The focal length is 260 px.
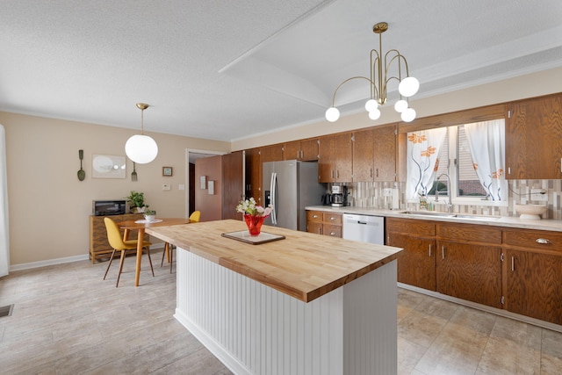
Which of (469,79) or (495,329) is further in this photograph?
(469,79)

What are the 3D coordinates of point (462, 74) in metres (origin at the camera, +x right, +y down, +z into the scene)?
(1.81, -1.13, 2.58)

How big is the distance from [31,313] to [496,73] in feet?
16.9

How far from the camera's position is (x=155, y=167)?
199 inches

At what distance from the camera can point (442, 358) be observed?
184 centimetres

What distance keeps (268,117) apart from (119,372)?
356 cm

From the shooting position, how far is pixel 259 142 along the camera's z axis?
18.1 feet

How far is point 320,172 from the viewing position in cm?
435

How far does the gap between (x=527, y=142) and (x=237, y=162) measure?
4466 mm

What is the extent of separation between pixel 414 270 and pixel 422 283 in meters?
0.15

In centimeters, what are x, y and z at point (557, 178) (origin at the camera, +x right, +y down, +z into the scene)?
(247, -8, 230)

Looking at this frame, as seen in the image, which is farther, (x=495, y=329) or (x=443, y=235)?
(x=443, y=235)

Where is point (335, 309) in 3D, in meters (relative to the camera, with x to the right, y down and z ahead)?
(0.26, 0.58, 1.22)

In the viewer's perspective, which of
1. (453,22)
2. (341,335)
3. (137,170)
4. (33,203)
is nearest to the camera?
(341,335)

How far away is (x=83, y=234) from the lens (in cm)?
430

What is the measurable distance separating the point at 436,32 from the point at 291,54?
1.29 metres

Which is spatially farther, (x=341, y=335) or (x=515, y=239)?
(x=515, y=239)

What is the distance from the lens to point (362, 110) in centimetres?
375

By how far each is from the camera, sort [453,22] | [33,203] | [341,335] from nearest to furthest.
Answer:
[341,335] → [453,22] → [33,203]

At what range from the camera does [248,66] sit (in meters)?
2.69

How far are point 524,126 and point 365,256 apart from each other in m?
2.38

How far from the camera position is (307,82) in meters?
3.32

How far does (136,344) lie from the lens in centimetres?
203
